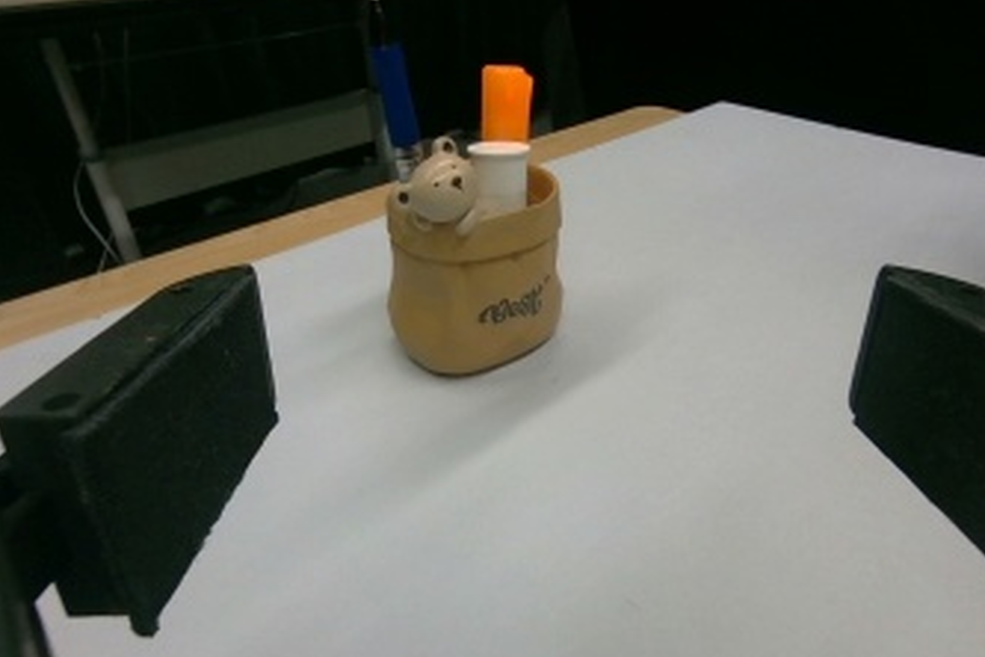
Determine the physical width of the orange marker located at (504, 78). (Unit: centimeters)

2.0

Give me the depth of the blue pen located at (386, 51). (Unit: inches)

9.1

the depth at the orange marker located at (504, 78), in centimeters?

27.4

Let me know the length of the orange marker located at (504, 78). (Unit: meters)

0.032

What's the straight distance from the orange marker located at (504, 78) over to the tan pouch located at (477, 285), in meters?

0.089

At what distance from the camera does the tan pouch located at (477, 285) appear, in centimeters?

27.5

